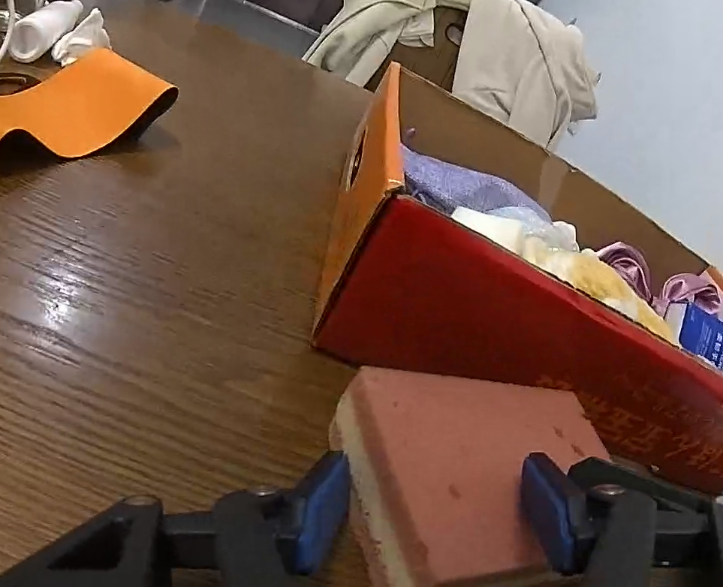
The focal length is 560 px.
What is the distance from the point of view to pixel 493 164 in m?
0.395

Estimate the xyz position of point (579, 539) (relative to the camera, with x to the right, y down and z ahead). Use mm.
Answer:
(40, 46, 92)

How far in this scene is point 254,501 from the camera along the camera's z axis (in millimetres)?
100

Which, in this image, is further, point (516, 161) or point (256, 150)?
point (516, 161)

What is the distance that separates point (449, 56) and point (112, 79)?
0.884 metres

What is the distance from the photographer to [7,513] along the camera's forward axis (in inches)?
4.35

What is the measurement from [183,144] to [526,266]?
197 millimetres

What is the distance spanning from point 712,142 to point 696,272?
0.944 metres

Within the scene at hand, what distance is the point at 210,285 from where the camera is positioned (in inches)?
8.41

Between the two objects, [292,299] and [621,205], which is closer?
[292,299]

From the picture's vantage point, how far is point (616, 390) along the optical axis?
21.6 centimetres

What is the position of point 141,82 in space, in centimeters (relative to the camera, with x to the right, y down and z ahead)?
(-11.4, -10.8, 25.7)

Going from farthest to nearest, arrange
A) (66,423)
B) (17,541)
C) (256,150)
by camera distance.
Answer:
1. (256,150)
2. (66,423)
3. (17,541)

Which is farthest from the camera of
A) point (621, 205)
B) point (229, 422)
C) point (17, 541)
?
point (621, 205)

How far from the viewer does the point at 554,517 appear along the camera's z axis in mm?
104

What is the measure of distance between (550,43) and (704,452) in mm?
965

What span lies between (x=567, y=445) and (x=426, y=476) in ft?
0.205

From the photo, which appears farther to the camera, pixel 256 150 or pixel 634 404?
pixel 256 150

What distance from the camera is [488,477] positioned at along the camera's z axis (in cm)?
14.8

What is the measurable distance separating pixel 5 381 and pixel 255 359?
0.289 feet

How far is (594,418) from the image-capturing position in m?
0.227

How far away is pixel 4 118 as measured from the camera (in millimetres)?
206

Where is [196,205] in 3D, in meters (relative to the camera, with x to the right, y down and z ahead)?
(-0.077, -0.041, 0.251)
